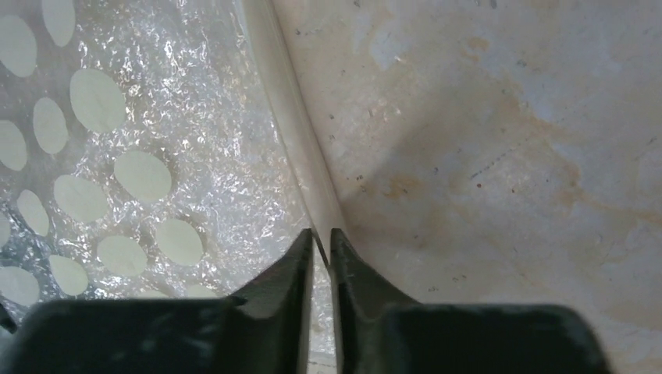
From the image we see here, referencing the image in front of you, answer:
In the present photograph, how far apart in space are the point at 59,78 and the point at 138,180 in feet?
0.21

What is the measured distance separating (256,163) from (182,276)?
93 mm

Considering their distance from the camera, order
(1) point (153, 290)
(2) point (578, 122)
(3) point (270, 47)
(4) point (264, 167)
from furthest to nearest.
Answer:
1. (1) point (153, 290)
2. (4) point (264, 167)
3. (3) point (270, 47)
4. (2) point (578, 122)

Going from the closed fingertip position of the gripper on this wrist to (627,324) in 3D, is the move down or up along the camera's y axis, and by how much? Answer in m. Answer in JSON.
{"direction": "down", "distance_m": 0.032}

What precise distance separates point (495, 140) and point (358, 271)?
73mm

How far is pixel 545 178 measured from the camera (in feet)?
0.40

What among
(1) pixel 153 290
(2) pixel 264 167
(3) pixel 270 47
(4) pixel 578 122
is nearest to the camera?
(4) pixel 578 122

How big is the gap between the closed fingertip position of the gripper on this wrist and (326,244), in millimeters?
11

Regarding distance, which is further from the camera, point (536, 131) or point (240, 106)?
point (240, 106)

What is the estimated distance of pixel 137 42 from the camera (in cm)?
15.6

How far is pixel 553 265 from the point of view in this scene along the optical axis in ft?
0.43

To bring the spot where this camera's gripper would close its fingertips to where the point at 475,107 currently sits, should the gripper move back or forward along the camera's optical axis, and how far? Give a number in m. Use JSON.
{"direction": "back", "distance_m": 0.026}

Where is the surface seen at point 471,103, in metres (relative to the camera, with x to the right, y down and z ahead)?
(0.051, -0.032, 0.123)

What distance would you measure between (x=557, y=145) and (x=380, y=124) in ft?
0.21

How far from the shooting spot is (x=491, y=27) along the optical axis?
4.47 inches

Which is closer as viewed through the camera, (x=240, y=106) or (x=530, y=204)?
(x=530, y=204)

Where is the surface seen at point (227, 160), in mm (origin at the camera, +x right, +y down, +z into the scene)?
(-50, -14, 164)

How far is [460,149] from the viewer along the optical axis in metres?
0.13

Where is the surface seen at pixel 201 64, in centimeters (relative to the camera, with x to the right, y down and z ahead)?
(-5.8, -5.6, 15.1)

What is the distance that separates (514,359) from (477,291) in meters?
0.13

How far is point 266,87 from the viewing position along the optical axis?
0.14m

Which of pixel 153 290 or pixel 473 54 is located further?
pixel 153 290

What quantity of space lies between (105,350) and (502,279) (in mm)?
145

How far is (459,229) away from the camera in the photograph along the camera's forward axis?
0.457 ft

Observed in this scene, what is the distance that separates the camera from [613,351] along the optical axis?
0.443 feet

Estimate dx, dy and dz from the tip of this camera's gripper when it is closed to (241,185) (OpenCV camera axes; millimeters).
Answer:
(-40, -23, 17)

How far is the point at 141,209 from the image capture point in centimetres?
19.0
